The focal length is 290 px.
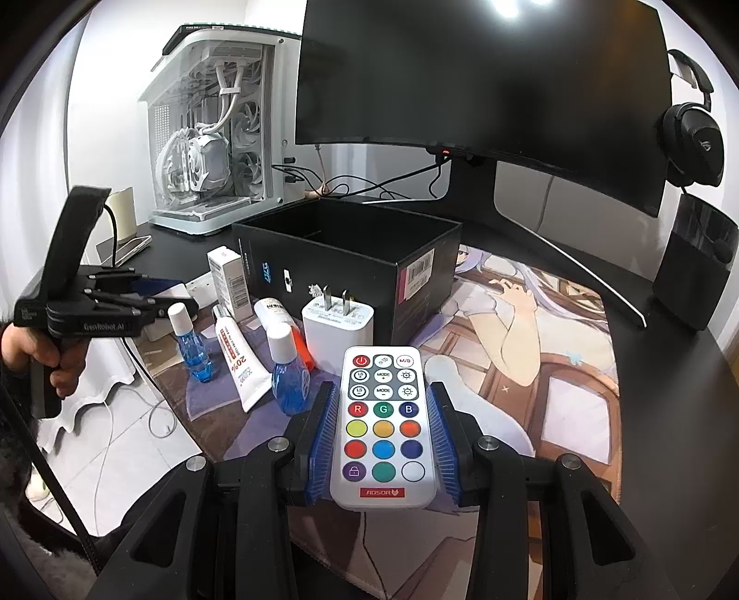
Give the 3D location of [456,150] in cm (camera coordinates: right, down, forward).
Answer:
(10.0, -23.3, 32.6)

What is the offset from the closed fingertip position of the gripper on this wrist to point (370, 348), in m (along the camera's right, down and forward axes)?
(-0.008, -0.022, 0.017)

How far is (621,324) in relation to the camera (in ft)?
0.81

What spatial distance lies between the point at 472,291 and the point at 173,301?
28.8 cm

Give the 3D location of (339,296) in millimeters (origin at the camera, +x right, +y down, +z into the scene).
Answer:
(-29, -17, 188)

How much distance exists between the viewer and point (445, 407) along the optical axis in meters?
0.10

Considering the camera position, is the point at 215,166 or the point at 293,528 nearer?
the point at 293,528

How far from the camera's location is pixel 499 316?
246 mm

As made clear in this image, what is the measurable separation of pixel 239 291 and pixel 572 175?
39.0 cm

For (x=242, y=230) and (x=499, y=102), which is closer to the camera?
(x=242, y=230)

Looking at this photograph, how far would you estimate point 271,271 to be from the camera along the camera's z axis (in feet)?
0.72

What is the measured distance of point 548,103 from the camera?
0.736ft

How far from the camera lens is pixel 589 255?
17.37 inches

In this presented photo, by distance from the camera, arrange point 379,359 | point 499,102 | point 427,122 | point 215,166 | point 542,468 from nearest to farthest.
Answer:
point 542,468 < point 379,359 < point 499,102 < point 427,122 < point 215,166

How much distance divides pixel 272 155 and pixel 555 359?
0.58 meters

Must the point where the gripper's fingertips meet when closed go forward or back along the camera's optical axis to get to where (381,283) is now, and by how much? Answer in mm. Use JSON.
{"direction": "forward", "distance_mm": 33}

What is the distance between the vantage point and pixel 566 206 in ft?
1.45

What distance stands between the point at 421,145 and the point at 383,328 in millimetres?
313

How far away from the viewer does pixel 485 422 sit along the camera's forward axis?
0.508 ft

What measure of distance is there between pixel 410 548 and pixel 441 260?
0.19m

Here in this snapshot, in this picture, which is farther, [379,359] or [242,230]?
[242,230]

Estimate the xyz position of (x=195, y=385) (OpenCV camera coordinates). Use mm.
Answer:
(-130, 45, 162)

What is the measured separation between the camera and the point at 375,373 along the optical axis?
134mm

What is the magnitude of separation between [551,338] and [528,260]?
0.629ft

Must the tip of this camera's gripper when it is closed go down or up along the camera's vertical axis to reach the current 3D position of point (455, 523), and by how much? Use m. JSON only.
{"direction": "down", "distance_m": 0.059}

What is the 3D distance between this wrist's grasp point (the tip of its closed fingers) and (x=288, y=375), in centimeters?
5.1

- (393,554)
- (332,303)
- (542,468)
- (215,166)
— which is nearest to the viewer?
(542,468)
